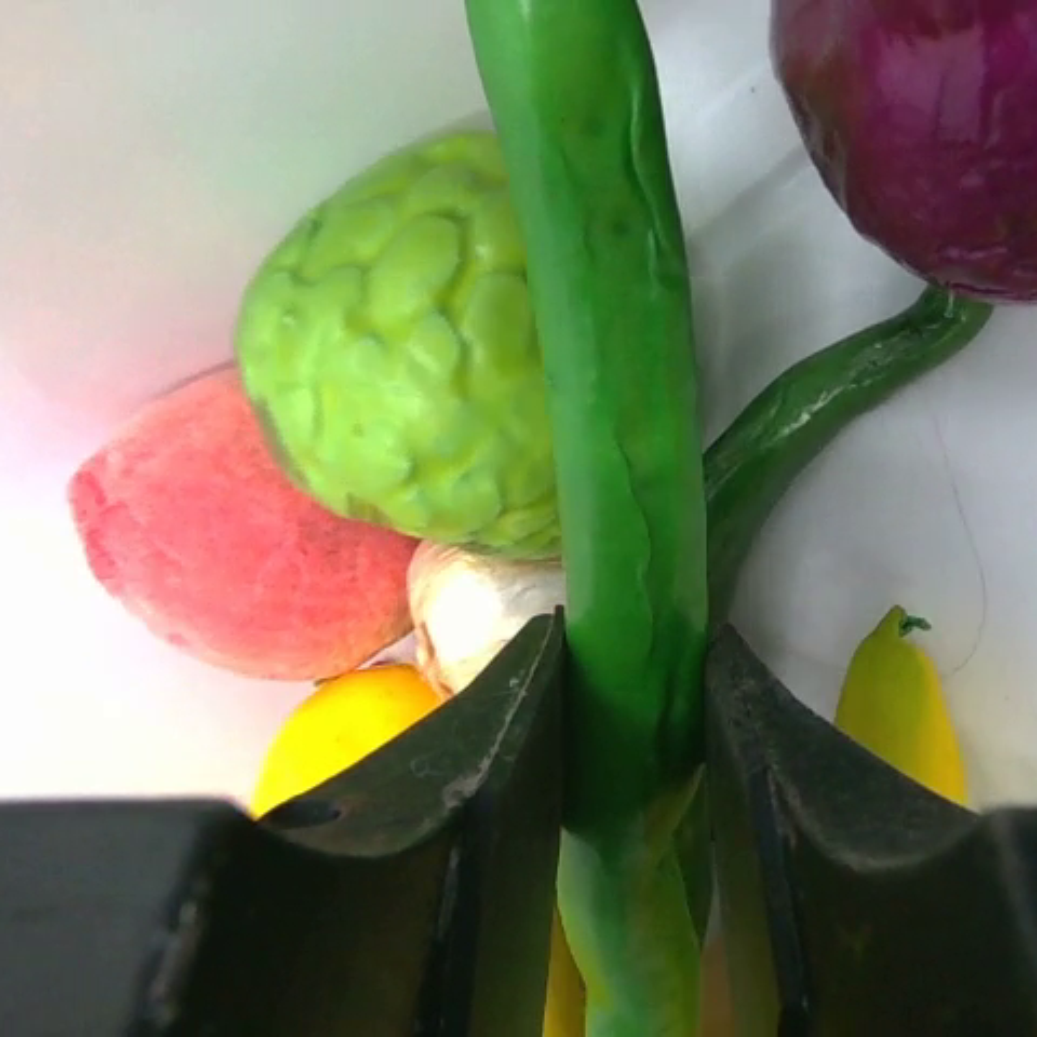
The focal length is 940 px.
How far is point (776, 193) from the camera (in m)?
0.16
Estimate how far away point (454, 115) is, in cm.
15.1
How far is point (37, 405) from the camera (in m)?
0.18
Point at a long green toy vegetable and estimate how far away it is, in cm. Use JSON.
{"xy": [560, 48], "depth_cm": 9.6}
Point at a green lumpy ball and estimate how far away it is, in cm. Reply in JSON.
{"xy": [387, 333], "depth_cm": 13.1}
